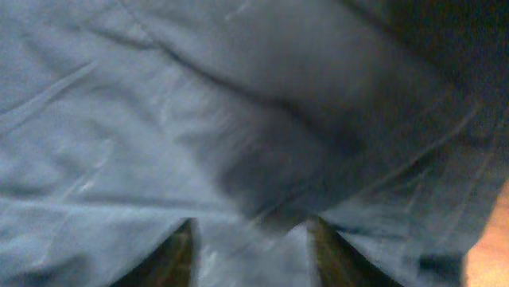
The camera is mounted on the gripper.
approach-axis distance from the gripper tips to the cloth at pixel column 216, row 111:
0.05 m
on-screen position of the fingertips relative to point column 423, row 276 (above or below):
above
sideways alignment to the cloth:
0.02 m left
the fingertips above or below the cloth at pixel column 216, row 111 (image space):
below
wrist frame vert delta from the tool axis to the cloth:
0.03 m up
